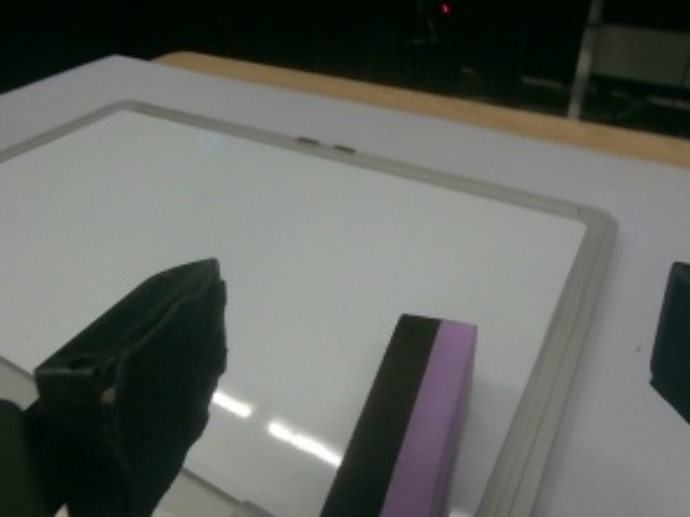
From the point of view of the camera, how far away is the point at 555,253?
0.283 m

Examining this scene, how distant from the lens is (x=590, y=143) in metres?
0.416

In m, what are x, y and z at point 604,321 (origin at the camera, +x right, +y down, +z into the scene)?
(0.131, 0.032, 0.246)

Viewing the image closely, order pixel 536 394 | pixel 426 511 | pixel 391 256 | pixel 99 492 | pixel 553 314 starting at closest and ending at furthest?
pixel 99 492 < pixel 426 511 < pixel 536 394 < pixel 553 314 < pixel 391 256

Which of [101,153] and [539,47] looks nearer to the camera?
[101,153]

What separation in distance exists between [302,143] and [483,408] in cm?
25.9

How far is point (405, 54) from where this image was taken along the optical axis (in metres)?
1.775

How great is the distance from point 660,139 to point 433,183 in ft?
0.777

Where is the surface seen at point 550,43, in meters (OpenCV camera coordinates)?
(0.659, -0.689, 1.572)

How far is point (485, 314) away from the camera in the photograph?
251mm

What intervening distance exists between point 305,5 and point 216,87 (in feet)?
2.583

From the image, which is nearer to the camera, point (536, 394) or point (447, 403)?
point (447, 403)

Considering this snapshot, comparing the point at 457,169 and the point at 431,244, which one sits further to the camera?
the point at 457,169

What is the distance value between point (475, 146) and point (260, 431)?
0.286m

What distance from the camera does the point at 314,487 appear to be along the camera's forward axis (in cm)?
19.2

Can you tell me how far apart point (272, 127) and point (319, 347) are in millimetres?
263

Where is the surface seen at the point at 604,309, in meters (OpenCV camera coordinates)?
(0.135, 0.027, 0.253)

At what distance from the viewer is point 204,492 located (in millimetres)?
191

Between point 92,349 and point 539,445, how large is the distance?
0.177 meters

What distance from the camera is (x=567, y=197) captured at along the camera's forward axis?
33.5 cm

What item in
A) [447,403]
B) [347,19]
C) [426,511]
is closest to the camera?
[426,511]

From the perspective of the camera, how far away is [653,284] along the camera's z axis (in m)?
0.264

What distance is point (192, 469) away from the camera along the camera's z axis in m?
0.202
